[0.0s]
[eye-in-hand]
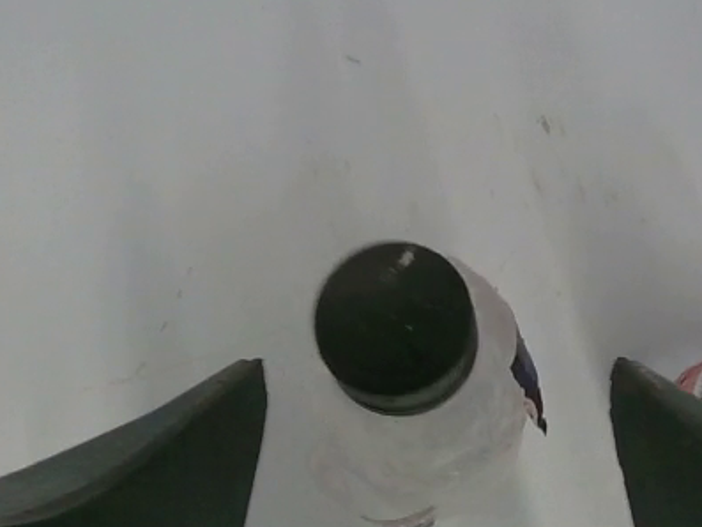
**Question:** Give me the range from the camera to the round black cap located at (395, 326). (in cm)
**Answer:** Approx. 12.7 centimeters

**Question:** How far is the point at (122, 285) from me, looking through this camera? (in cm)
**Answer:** Approx. 32.0 centimeters

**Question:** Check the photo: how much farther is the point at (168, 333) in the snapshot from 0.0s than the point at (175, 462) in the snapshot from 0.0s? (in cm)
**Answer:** Approx. 20.5 centimeters

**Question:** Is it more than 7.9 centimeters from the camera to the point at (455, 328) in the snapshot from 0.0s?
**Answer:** Yes

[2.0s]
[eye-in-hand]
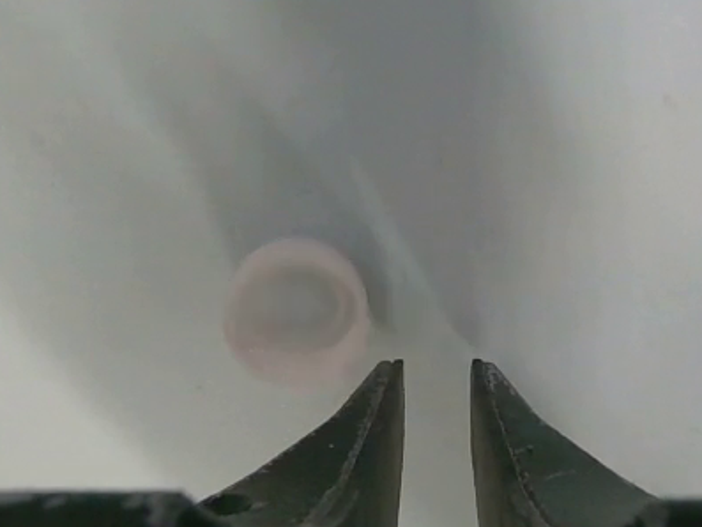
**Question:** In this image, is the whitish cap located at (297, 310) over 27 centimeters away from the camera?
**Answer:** No

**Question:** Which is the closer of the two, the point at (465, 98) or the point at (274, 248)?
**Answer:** The point at (465, 98)

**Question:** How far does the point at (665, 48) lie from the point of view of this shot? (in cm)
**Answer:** Approx. 12.0 centimeters

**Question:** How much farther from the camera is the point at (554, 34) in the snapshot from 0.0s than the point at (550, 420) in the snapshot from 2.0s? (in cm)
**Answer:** 17.7 centimeters

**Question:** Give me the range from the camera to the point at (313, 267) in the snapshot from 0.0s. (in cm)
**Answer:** Approx. 30.7 centimeters

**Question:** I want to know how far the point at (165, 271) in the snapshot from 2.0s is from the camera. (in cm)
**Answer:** Approx. 17.2 centimeters

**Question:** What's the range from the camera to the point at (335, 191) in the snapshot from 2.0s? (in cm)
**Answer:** Approx. 15.1 centimeters

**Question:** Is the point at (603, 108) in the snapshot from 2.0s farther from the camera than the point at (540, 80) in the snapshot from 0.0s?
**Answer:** No

